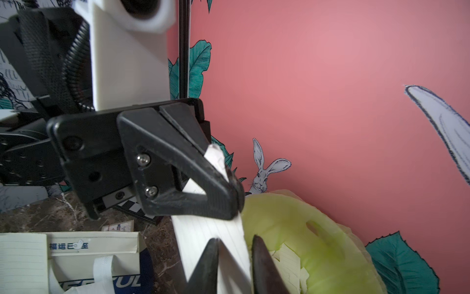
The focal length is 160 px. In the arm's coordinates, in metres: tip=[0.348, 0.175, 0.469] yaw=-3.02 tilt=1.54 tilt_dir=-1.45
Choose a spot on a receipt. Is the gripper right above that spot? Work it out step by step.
Receipt: at (203, 236)
Where the gripper would land: (233, 244)
Error right in the image ≈ -0.017 m
Error up in the image ≈ 0.007 m
Image right, in the arm's axes = (cos(yaw), sin(yaw)) = (cos(-3.02), sin(-3.02)) = (-0.993, -0.121)
Image up, in the arm's axes = (-sin(yaw), cos(yaw)) = (0.121, -0.993)
Move = error right × image right + error up × image up = -0.017 × (-0.993, -0.121) + 0.007 × (0.121, -0.993) = (0.018, -0.005) m
Target = tip + move = (0.348, 0.175) + (0.018, -0.005) = (0.366, 0.170) m
Length of the move = √(0.018² + (-0.005)²) = 0.019 m
Lined up (within 0.02 m)? 0.019 < 0.02, so yes
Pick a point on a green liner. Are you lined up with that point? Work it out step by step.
Green liner: at (305, 229)
Where the gripper would land: (233, 244)
Error right in the image ≈ 0.207 m
Error up in the image ≈ 0.196 m
Image right, in the arm's axes = (cos(yaw), sin(yaw)) = (cos(-3.02), sin(-3.02)) = (-0.993, -0.121)
Image up, in the arm's axes = (-sin(yaw), cos(yaw)) = (0.121, -0.993)
Move = error right × image right + error up × image up = 0.207 × (-0.993, -0.121) + 0.196 × (0.121, -0.993) = (-0.182, -0.220) m
Target = tip + move = (0.348, 0.175) + (-0.182, -0.220) = (0.166, -0.045) m
Length of the move = √((-0.182)² + (-0.220)²) = 0.286 m
Lined up (within 0.02 m)? 0.286 ≥ 0.02, so no
